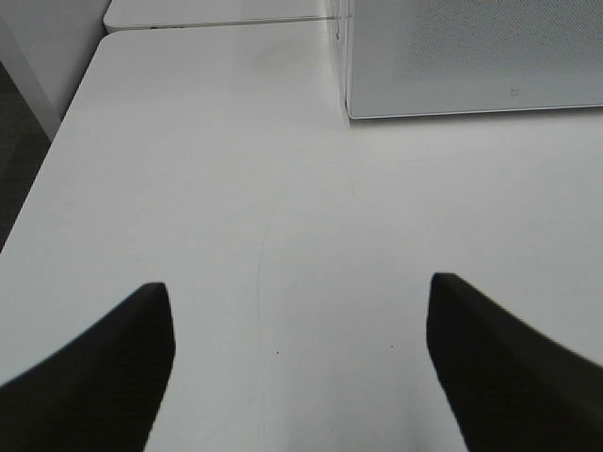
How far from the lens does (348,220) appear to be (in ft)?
1.467

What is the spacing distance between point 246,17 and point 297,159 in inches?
12.86

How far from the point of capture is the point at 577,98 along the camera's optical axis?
0.503 meters

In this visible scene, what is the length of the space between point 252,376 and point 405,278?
0.151m

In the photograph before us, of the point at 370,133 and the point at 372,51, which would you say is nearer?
the point at 372,51

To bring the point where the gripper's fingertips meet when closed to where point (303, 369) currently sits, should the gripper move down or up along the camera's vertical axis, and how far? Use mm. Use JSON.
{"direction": "down", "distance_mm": 94}

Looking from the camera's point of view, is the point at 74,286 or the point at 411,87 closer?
the point at 74,286

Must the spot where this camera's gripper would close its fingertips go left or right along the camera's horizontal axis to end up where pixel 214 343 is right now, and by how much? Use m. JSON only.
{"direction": "left", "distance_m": 0.068}

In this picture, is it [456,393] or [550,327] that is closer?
[456,393]

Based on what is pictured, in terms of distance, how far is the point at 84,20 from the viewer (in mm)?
672

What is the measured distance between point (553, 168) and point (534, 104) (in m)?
0.082

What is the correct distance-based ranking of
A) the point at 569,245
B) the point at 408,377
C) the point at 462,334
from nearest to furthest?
the point at 462,334
the point at 408,377
the point at 569,245

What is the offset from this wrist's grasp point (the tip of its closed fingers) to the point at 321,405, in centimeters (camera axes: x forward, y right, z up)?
(21.7, 1.6, -11.3)

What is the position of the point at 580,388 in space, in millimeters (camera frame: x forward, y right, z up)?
(69, 42, -27)

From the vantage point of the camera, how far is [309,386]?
34.7 cm

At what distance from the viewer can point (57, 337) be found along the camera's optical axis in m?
0.384

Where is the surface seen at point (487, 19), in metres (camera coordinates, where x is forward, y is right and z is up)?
(0.429, 0.172, 0.170)

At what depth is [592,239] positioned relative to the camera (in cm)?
41.4

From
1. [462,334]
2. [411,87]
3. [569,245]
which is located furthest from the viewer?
[411,87]

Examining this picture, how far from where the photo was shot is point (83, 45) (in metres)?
0.661

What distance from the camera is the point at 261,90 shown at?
0.593m

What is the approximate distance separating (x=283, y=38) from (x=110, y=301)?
0.442 meters

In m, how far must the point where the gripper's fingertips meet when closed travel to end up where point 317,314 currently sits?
0.271

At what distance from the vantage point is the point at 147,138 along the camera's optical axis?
54.6 centimetres

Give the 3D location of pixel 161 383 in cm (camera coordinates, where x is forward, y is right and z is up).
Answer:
(11.3, -3.3, -4.3)

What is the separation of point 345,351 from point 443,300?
268 mm

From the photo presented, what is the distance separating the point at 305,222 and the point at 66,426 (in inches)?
15.01
